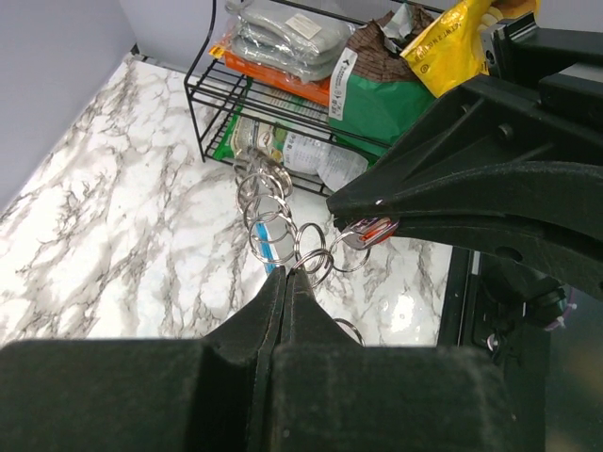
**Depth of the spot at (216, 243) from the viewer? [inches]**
about 23.1 inches

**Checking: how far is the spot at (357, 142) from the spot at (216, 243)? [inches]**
about 10.6 inches

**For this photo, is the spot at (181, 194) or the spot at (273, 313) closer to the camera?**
the spot at (273, 313)

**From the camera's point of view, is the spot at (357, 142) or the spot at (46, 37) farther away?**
the spot at (46, 37)

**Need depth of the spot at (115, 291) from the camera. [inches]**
about 21.4 inches

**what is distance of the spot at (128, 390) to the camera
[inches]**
about 1.2 inches

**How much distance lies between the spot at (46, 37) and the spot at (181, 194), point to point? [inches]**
about 12.5 inches

